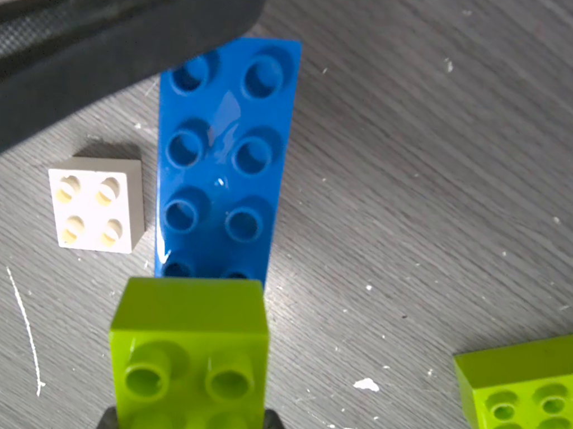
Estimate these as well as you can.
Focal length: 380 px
- the point at 571,272 range from camera: 168 mm
- further back: the point at 295,196 or the point at 163,194: The point at 295,196
- estimated depth of the point at 224,161: 82 mm
- camera depth of the point at 184,158: 81 mm
- Euclidean distance the point at 224,161 to the point at 295,196: 73 mm
- camera depth of the point at 265,143: 81 mm
